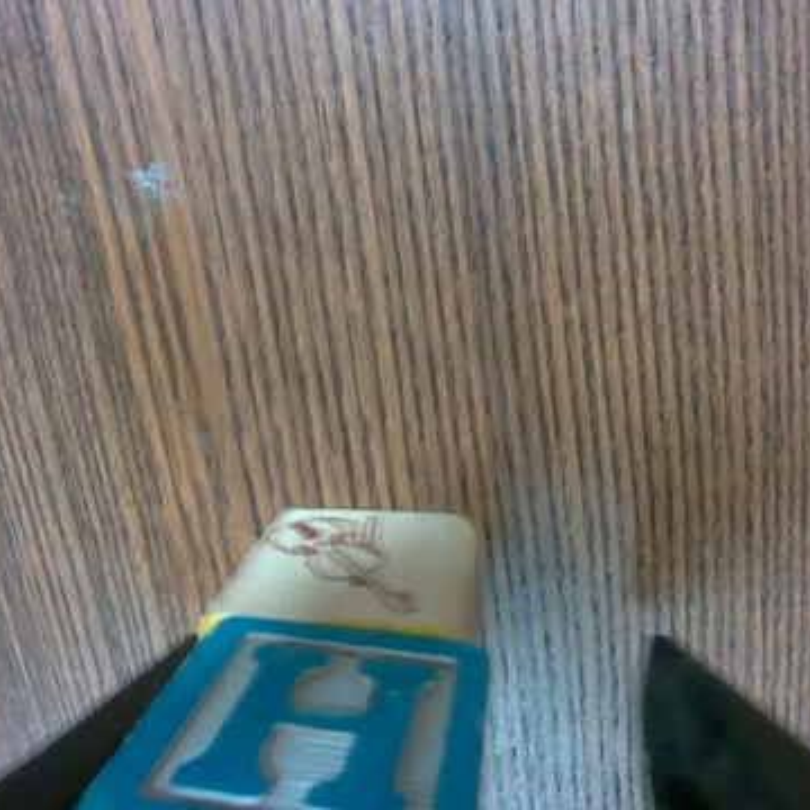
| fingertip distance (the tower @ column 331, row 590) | 1.9 cm |
